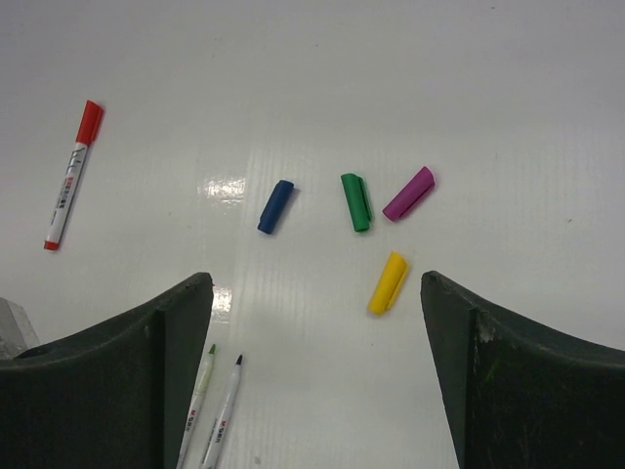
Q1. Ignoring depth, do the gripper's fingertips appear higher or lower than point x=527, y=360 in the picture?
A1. higher

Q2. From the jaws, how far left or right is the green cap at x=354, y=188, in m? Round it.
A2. 0.03 m right

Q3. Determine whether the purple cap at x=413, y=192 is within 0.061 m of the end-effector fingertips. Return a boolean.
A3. false

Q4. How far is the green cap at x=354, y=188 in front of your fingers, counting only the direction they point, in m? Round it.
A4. about 0.11 m

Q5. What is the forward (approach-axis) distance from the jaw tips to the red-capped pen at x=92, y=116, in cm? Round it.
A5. about 23 cm

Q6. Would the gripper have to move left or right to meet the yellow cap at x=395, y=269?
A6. right

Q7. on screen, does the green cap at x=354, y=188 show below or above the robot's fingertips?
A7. above

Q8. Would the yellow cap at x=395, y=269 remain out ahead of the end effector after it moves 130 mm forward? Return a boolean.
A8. false

